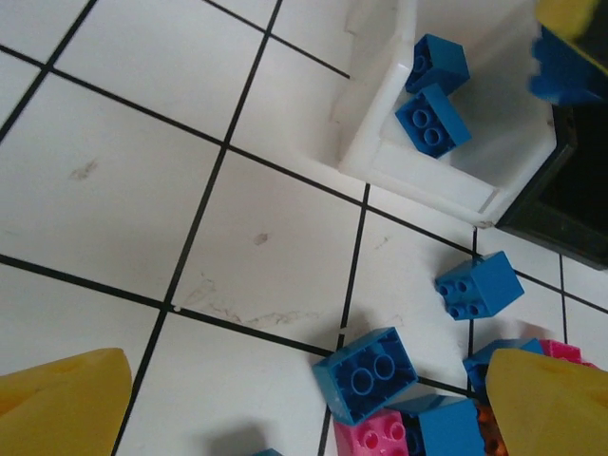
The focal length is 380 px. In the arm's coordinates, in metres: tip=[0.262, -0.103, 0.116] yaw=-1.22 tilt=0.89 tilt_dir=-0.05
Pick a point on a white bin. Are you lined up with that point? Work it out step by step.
White bin: at (476, 180)
Spot straight below the gripper: (211, 364)
Error right in the image ≈ 0.150 m
Error up in the image ≈ 0.111 m
Image right, in the arm's axes = (cos(yaw), sin(yaw)) = (cos(-1.22), sin(-1.22)) = (0.344, -0.939)
Image up, in the arm's axes = (-sin(yaw), cos(yaw)) = (0.939, 0.344)
Move = error right × image right + error up × image up = 0.150 × (0.344, -0.939) + 0.111 × (0.939, 0.344) = (0.156, -0.103) m
Goal = tip + move = (0.262, -0.103) + (0.156, -0.103) = (0.418, -0.206) m
Distance to move = √(0.156² + (-0.103)²) = 0.187 m
Lined up (within 0.02 m)? 0.187 ≥ 0.02, so no
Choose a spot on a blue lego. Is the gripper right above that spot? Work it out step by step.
Blue lego: at (368, 370)
Spot straight below the gripper: (211, 364)
Error right in the image ≈ 0.078 m
Error up in the image ≈ -0.003 m
Image right, in the arm's axes = (cos(yaw), sin(yaw)) = (cos(-1.22), sin(-1.22)) = (0.344, -0.939)
Image up, in the arm's axes = (-sin(yaw), cos(yaw)) = (0.939, 0.344)
Move = error right × image right + error up × image up = 0.078 × (0.344, -0.939) + (-0.003) × (0.939, 0.344) = (0.024, -0.074) m
Goal = tip + move = (0.262, -0.103) + (0.024, -0.074) = (0.286, -0.177) m
Distance to move = √(0.024² + (-0.074)²) = 0.078 m
Lined up (within 0.02 m)? 0.078 ≥ 0.02, so no
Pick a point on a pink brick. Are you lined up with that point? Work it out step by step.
Pink brick: at (378, 436)
Spot straight below the gripper: (211, 364)
Error right in the image ≈ 0.080 m
Error up in the image ≈ -0.034 m
Image right, in the arm's axes = (cos(yaw), sin(yaw)) = (cos(-1.22), sin(-1.22)) = (0.344, -0.939)
Image up, in the arm's axes = (-sin(yaw), cos(yaw)) = (0.939, 0.344)
Move = error right × image right + error up × image up = 0.080 × (0.344, -0.939) + (-0.034) × (0.939, 0.344) = (-0.004, -0.087) m
Goal = tip + move = (0.262, -0.103) + (-0.004, -0.087) = (0.258, -0.190) m
Distance to move = √((-0.004)² + (-0.087)²) = 0.087 m
Lined up (within 0.02 m)? 0.087 ≥ 0.02, so no
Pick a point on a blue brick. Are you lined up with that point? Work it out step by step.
Blue brick: at (435, 128)
Spot straight below the gripper: (211, 364)
Error right in the image ≈ 0.142 m
Error up in the image ≈ 0.160 m
Image right, in the arm's axes = (cos(yaw), sin(yaw)) = (cos(-1.22), sin(-1.22)) = (0.344, -0.939)
Image up, in the arm's axes = (-sin(yaw), cos(yaw)) = (0.939, 0.344)
Move = error right × image right + error up × image up = 0.142 × (0.344, -0.939) + 0.160 × (0.939, 0.344) = (0.199, -0.078) m
Goal = tip + move = (0.262, -0.103) + (0.199, -0.078) = (0.461, -0.181) m
Distance to move = √(0.199² + (-0.078)²) = 0.214 m
Lined up (within 0.02 m)? 0.214 ≥ 0.02, so no
